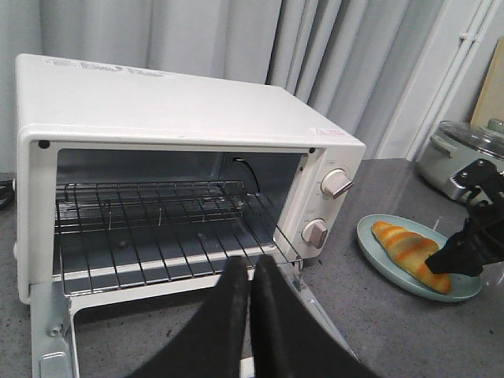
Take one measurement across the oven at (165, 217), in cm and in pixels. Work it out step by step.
Real size ≈ 34.9 cm
Edges: (18, 215), (334, 220)
Size in the image = √((334 - 18)² + (220 - 215)²) = 316 px
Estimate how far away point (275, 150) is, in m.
0.399
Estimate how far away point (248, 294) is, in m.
0.096
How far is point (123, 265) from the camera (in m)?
0.412
